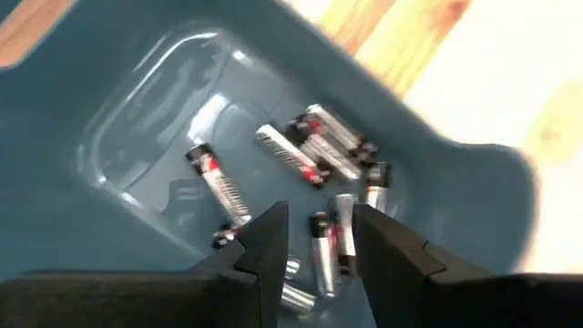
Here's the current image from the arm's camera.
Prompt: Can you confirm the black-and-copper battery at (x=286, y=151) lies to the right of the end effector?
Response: no

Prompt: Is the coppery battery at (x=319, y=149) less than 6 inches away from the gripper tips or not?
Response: yes

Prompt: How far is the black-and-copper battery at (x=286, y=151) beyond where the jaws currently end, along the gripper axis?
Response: approx. 2.6 inches

